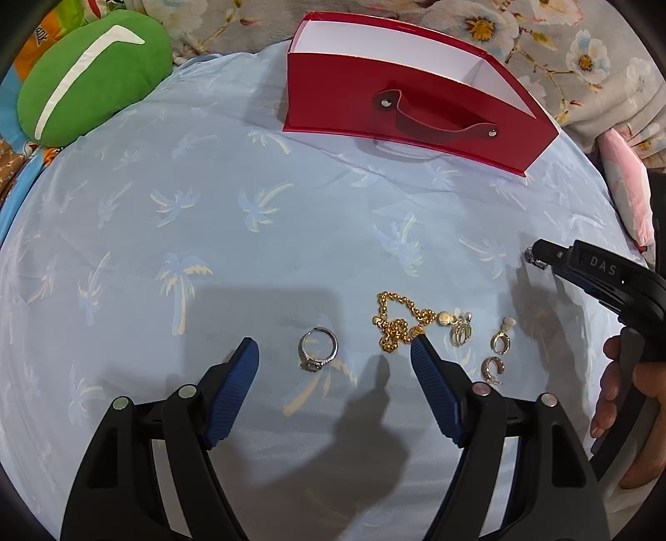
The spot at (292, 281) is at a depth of 0.16 m.
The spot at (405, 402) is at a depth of 0.13 m.
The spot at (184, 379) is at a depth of 0.12 m.
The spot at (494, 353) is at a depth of 0.14 m.
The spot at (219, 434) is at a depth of 0.06 m.
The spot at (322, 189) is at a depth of 0.20 m.
